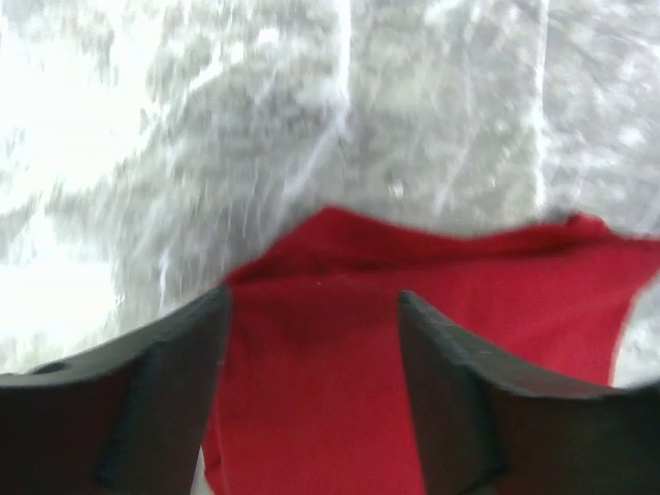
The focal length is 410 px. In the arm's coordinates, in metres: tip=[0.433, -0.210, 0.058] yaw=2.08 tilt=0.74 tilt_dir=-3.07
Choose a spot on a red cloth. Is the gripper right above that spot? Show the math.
Red cloth: at (310, 415)
Going straight down, the gripper lands at: (287, 273)
Gap right in the picture ≈ 0.006 m
Gap up in the picture ≈ -0.064 m
Picture right, in the arm's axes = (cos(yaw), sin(yaw)) = (cos(2.08), sin(2.08)) = (-0.487, 0.873)
Picture up, in the arm's axes = (-sin(yaw), cos(yaw)) = (-0.873, -0.487)
Move = gap right · picture right + gap up · picture up = 0.006 · (-0.487, 0.873) + (-0.064) · (-0.873, -0.487) = (0.053, 0.036) m
New position = tip + move = (0.433, -0.210) + (0.053, 0.036) = (0.486, -0.174) m
Distance to move = √(0.053² + 0.036²) = 0.064 m
Lined up (within 0.02 m)? 0.064 ≥ 0.02, so no
